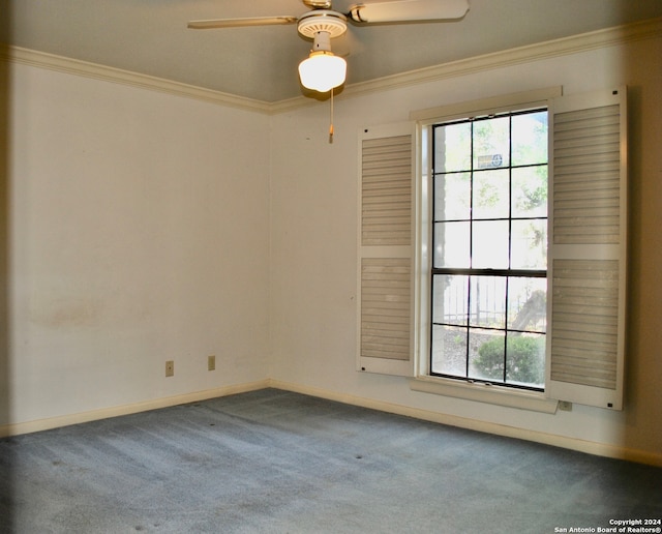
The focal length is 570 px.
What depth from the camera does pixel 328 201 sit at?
15.4ft

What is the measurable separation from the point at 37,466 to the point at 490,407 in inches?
108

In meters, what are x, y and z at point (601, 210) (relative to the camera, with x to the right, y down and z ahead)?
(1.54, -0.32, 3.21)

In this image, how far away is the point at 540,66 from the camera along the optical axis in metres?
3.56

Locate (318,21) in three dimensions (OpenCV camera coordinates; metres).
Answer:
(-0.06, -1.09, 2.51)

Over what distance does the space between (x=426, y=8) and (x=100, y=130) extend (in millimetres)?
2607

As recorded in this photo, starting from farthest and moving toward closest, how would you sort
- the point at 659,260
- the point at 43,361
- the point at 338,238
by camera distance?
the point at 338,238 > the point at 43,361 > the point at 659,260

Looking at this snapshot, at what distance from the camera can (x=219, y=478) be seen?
2.98 metres

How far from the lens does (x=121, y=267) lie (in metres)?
4.12

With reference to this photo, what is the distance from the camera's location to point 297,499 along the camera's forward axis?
2.73 m

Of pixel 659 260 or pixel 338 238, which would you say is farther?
pixel 338 238

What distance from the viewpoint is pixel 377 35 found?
3398mm

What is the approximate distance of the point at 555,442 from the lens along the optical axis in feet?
11.4

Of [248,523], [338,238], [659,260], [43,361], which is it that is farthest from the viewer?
[338,238]

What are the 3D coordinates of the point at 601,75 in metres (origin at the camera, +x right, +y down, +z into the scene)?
(1.60, -1.13, 3.34)

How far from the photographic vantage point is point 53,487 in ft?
9.27

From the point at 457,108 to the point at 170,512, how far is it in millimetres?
2991

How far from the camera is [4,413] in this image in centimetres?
360

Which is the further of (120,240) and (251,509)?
(120,240)

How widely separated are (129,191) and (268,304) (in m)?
1.59

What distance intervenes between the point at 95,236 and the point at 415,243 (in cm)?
226

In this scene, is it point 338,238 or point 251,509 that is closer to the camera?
point 251,509

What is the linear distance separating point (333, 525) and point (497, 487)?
92 centimetres
